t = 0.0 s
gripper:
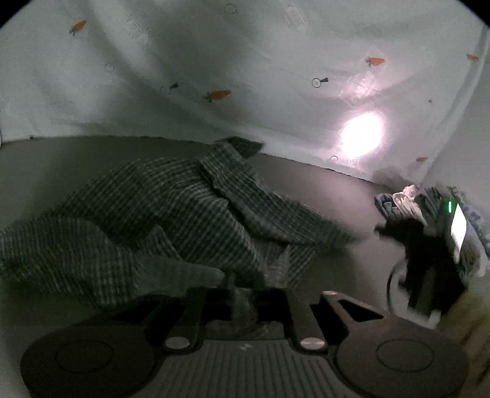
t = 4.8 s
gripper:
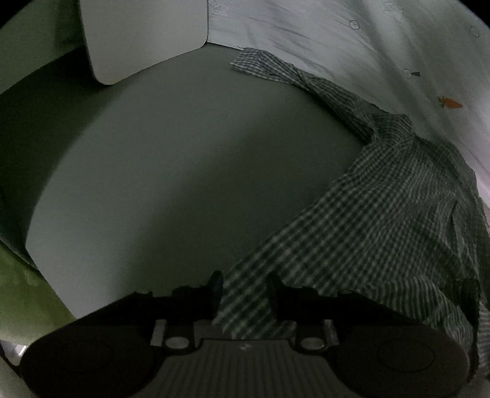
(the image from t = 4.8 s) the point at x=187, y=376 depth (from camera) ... 44mm.
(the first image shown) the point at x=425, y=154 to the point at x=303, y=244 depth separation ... 229mm.
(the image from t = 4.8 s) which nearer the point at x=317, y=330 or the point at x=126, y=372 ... The point at x=126, y=372.
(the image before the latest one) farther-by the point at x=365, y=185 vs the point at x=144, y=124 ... 215mm.
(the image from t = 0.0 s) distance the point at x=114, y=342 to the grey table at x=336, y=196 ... 612mm.
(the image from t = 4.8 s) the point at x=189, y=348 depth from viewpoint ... 55mm.
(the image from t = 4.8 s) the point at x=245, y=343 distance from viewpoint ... 59mm.
